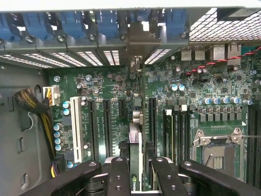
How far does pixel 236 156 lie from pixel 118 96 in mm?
194

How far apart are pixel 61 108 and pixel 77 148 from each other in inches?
2.24

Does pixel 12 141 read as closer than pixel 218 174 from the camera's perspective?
No

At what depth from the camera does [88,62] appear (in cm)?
17.3

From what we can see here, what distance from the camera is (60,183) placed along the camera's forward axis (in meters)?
0.08

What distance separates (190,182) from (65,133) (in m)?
0.17

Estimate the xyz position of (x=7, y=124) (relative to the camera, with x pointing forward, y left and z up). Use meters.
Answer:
(0.143, 0.111, -0.022)

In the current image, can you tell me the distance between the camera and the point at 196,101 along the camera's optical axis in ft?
0.73

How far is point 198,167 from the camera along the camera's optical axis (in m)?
0.10

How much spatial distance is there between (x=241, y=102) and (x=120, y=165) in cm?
21.2

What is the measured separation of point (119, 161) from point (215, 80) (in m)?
0.18

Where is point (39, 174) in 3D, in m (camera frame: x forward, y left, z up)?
(0.191, 0.109, -0.090)

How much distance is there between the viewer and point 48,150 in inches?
8.45

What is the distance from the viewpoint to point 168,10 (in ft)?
0.30

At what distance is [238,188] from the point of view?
0.247ft

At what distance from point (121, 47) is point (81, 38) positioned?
28 mm

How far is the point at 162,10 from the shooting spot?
0.319ft

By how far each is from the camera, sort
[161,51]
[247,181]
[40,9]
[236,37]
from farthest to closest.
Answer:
[247,181] > [236,37] > [161,51] > [40,9]

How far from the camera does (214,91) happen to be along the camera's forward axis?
224 mm

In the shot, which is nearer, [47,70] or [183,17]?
[183,17]

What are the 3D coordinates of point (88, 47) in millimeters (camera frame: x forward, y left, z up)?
(110, 28, 36)

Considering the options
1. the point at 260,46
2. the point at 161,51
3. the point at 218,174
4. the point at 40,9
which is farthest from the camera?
the point at 260,46

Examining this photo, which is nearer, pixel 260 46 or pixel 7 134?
pixel 7 134
